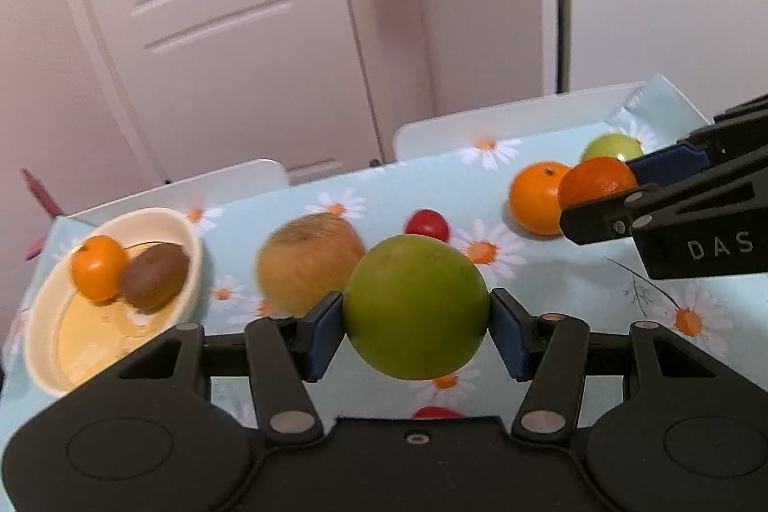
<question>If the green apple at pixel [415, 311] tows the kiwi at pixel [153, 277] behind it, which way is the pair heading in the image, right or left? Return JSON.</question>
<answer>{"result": "right"}</answer>
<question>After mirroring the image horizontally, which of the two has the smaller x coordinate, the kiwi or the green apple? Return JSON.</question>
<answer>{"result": "the green apple"}</answer>
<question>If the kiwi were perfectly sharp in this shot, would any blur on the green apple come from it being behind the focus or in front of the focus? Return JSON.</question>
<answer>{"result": "in front of the focus"}</answer>
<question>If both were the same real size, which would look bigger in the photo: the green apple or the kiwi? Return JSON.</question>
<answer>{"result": "the green apple"}</answer>
